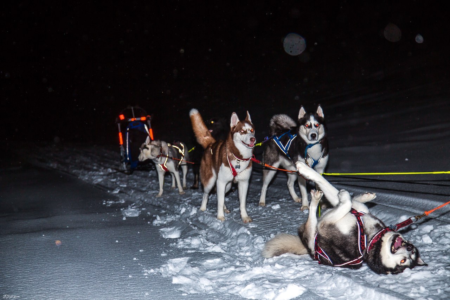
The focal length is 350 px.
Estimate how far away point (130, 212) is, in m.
5.844
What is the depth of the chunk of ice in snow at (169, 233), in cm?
467.2
